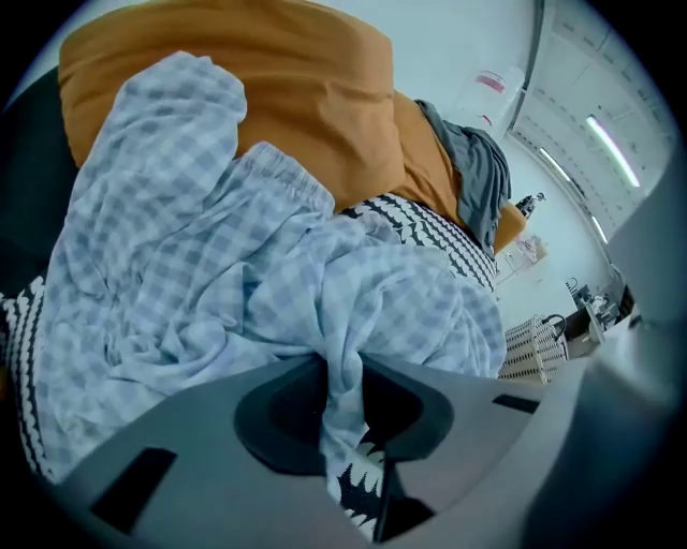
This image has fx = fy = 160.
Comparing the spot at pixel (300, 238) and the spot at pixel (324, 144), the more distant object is the spot at pixel (324, 144).
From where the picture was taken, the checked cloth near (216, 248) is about 96 mm away.
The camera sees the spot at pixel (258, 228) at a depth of 107 mm.
